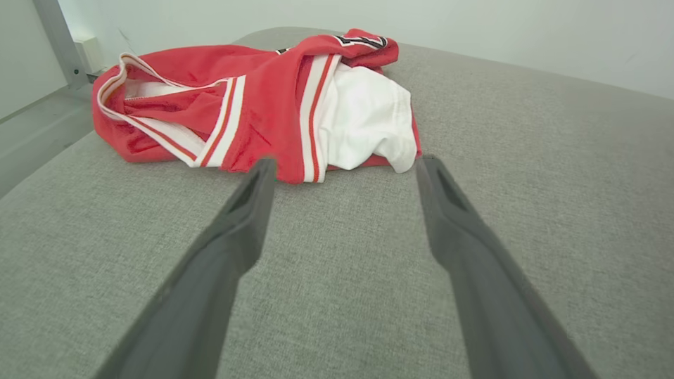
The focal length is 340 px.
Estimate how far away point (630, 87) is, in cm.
55.9
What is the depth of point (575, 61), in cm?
56.3
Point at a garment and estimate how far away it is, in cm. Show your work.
Pixel: (215, 105)
Endpoints: (96, 131), (409, 98)
Apparent size = √((409 - 96)² + (131 - 98)²) = 315 px
Actual size ≈ 24.7 cm
Depth = focal length × actual size / apparent size = 340 × 24.7 / 315 = 26.7 cm
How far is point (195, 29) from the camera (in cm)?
74.1
